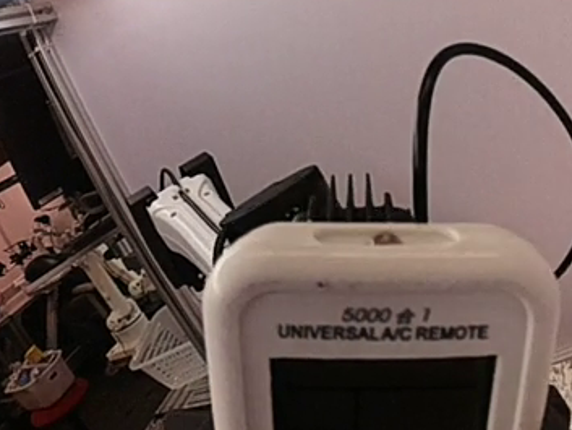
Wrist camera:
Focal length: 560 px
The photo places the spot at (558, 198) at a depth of 63.1 centimeters.
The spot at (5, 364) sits 284.2 centimeters from the camera.
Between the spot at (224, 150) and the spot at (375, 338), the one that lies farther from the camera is the spot at (224, 150).
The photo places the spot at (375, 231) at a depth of 7.4 centimeters.
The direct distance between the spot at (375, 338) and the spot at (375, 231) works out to 1.4 centimeters.
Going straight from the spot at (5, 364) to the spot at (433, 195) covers 293.5 centimeters.
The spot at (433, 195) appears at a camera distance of 67.9 centimeters.
